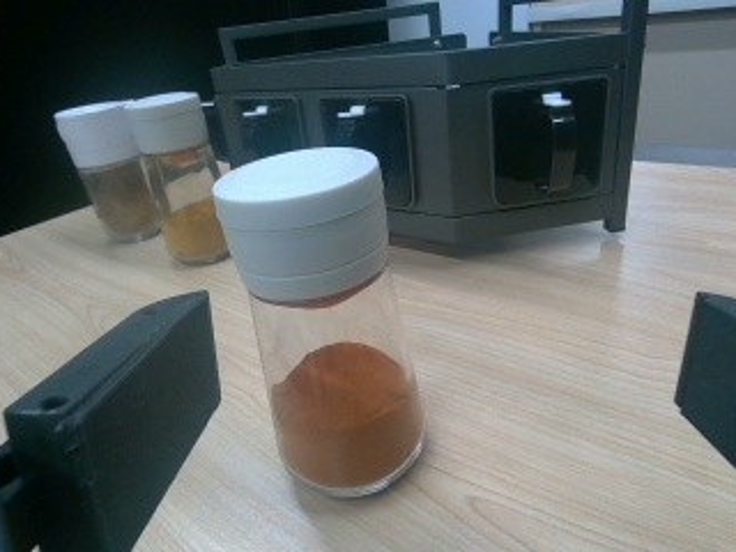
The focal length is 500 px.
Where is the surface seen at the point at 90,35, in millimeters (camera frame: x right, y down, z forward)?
(-521, -454, 980)

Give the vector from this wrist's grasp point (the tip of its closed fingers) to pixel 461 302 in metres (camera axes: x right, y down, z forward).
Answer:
(0.053, 0.013, 0.258)

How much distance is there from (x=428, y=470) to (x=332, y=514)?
0.159 feet

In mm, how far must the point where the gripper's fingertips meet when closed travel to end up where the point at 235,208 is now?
92

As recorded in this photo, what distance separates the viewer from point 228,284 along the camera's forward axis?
0.455 m

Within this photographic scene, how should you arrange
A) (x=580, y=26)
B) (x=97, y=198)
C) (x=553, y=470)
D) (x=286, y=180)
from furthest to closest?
(x=580, y=26), (x=97, y=198), (x=553, y=470), (x=286, y=180)

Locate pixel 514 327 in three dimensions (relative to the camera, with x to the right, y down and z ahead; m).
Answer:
(0.098, 0.035, 0.331)

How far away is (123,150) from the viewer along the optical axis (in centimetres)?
54.8

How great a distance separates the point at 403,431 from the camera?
226 mm

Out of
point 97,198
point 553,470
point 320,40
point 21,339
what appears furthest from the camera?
point 320,40

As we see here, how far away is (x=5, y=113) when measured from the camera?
34.24 inches

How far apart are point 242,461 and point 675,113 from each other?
5.523 feet

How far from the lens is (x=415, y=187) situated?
413 mm

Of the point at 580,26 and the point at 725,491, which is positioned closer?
the point at 725,491

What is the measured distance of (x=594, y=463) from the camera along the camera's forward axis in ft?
0.734

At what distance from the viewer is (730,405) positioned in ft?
0.263

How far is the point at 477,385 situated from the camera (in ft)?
0.935

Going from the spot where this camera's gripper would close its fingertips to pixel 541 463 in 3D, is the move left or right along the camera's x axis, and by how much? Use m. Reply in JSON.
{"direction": "right", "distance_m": 0.065}

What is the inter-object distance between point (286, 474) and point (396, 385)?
78 mm

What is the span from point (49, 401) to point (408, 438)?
18.5cm

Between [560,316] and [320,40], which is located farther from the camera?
[320,40]

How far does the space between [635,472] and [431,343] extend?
0.143 metres

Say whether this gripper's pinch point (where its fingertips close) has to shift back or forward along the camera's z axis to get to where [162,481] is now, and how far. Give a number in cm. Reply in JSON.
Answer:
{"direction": "back", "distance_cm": 3.2}

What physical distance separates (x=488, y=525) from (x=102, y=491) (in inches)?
7.07

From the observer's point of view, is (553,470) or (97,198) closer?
(553,470)

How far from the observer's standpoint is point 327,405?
0.206 m

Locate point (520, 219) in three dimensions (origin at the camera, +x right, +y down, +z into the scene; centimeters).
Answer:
(12.7, -4.6, 40.7)
